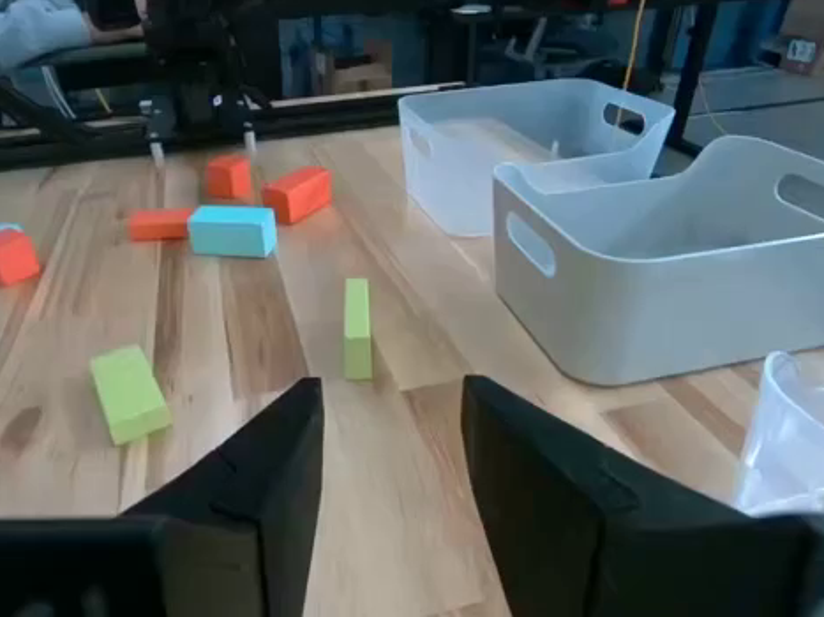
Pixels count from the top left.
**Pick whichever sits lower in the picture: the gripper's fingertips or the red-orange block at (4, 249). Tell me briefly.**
The gripper's fingertips are lower in the picture.

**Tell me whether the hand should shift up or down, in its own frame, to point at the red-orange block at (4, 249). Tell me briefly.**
It's down.

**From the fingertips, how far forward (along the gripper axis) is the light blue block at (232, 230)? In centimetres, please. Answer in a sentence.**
The gripper's remaining advance to be level with the light blue block at (232, 230) is 32.8cm.

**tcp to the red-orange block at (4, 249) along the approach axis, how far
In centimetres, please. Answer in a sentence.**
Projected onto the approach axis, the distance from the fingertips to the red-orange block at (4, 249) comes to 31.0cm.

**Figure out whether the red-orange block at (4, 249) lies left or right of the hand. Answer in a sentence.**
From the hand's current position, the red-orange block at (4, 249) is to the left.

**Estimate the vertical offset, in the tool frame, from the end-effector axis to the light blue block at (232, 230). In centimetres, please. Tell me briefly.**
The gripper should go 4.5cm down.

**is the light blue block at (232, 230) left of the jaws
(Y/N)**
Y

